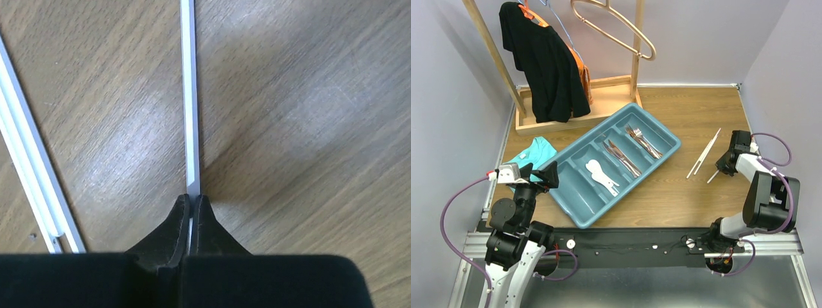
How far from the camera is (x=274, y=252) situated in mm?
157

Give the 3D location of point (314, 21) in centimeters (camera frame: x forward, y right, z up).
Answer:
(12.0, 4.4, 5.4)

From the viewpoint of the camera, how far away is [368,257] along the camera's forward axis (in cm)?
15.1

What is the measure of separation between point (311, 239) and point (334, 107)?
69 millimetres

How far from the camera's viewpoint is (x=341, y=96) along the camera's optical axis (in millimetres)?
128

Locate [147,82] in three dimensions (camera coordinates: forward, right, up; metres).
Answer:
(0.138, -0.027, 0.033)

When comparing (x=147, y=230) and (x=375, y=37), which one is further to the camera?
(x=147, y=230)

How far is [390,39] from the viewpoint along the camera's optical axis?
118mm

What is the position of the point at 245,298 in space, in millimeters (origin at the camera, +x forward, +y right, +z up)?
(30, 4, -15)

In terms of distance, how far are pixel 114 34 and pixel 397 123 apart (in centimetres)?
13.2

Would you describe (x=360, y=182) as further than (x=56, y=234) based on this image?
No

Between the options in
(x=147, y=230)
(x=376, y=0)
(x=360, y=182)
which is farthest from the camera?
(x=147, y=230)

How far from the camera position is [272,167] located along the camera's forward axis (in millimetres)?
142

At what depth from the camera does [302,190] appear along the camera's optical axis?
0.472ft

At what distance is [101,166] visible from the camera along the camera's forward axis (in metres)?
0.15

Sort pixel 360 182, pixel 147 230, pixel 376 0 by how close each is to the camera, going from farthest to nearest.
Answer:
1. pixel 147 230
2. pixel 360 182
3. pixel 376 0

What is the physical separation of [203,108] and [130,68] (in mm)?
39

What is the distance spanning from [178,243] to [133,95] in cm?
8.1

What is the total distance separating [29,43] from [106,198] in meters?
0.09

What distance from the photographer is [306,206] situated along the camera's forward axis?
5.76 inches

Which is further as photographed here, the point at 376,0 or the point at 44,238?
the point at 44,238

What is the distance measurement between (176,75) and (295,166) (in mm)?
70

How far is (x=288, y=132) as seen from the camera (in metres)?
0.14
